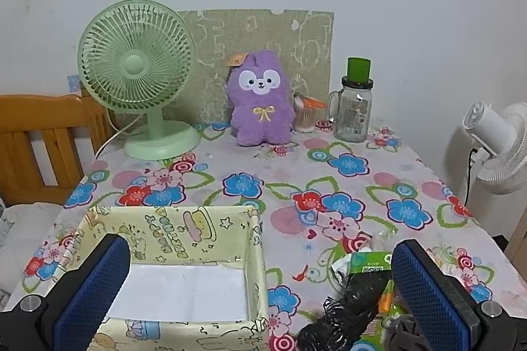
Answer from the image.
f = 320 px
**The green desk fan is not as close as the purple plush toy to which side edge of the photo, left or right?**
right

**Name the side of the purple plush toy where the green desk fan is, right or left.**
left

